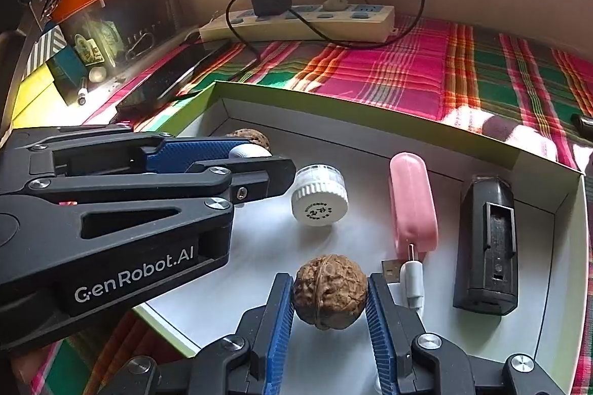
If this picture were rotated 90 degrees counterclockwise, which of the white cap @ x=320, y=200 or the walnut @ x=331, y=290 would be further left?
the white cap
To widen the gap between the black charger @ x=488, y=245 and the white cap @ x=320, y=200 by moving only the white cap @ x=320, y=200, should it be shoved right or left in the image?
left
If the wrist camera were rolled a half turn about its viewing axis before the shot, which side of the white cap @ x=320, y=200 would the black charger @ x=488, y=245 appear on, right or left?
left
